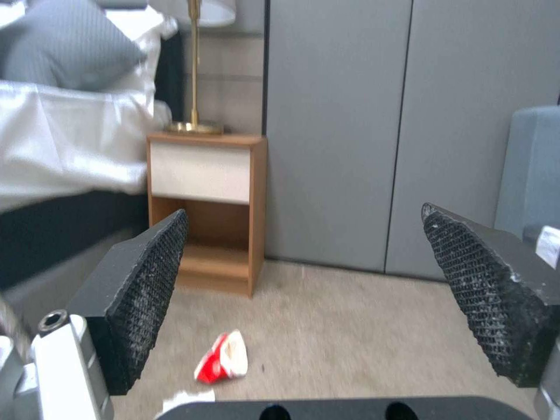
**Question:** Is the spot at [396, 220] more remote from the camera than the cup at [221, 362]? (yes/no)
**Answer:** Yes.

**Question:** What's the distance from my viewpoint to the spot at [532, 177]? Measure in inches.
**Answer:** 36.6 inches.

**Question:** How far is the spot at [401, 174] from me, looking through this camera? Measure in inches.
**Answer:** 44.4 inches.

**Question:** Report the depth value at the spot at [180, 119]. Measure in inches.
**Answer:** 47.2 inches.

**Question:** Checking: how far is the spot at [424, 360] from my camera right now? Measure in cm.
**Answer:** 77.2 centimetres.

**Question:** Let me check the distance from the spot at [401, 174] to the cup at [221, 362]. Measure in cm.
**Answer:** 84.7 centimetres.

